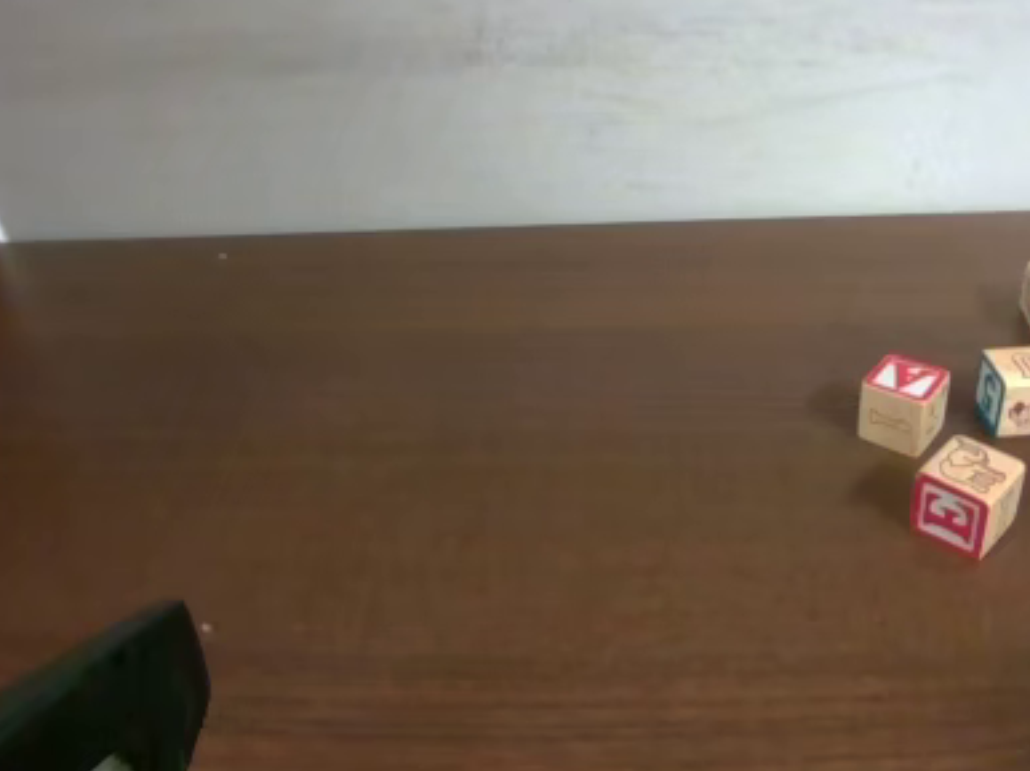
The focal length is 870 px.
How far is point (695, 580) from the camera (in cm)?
33.0
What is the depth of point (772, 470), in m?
0.383
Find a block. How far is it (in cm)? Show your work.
Pixel: (967, 492)
Edges: (946, 542), (987, 446)
Size in the image = √((987 − 946)² + (542 − 446)²) = 104 px
True size ≈ 4.0 cm
Depth = focal length × true size ÷ size in the image = 870 × 4.0 ÷ 104 = 33.5 cm
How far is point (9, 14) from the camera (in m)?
0.596
